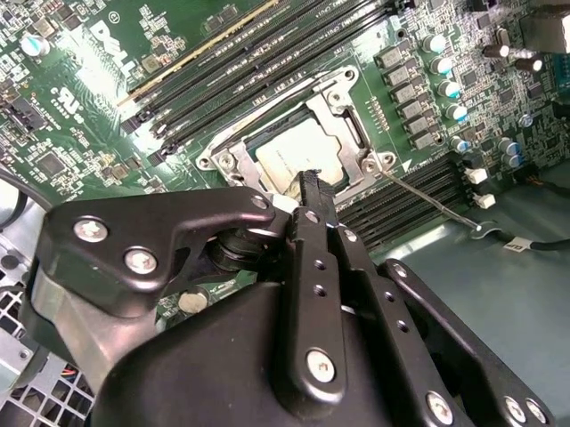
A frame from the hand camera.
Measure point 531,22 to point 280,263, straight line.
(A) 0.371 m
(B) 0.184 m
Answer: B
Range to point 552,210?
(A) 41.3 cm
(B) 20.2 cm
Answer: B
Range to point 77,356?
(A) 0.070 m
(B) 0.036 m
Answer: A
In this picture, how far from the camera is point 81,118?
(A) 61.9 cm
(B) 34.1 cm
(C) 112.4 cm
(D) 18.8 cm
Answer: D
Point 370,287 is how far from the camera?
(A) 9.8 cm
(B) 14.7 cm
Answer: A
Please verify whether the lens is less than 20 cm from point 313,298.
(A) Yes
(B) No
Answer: A
